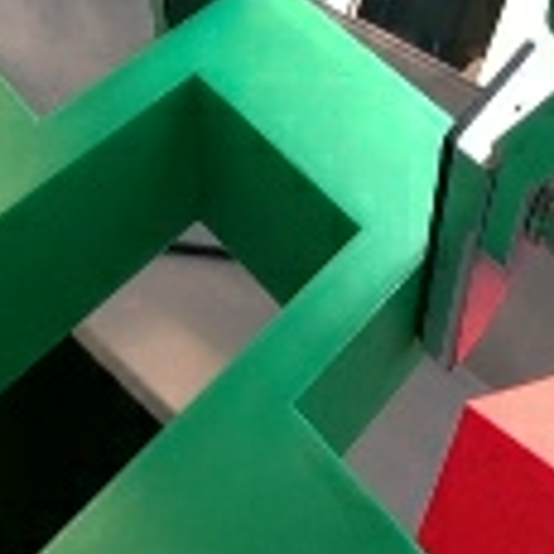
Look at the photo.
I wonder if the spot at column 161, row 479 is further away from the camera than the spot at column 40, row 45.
no
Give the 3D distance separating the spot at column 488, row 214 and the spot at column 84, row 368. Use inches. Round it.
3
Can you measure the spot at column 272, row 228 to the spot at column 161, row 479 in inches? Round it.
2
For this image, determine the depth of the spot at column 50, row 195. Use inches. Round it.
5
